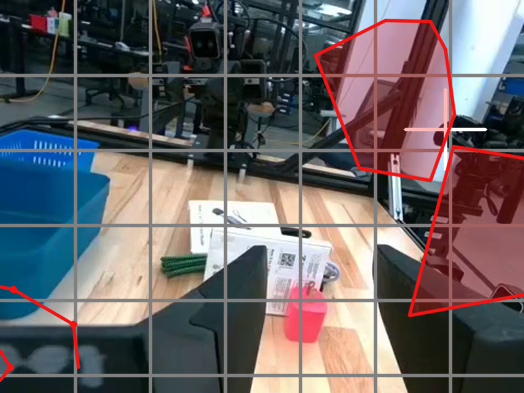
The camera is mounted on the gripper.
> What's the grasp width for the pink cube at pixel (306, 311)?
3.6cm
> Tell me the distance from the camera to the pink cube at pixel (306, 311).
31.9cm
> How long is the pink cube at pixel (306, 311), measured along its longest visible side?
5.6cm
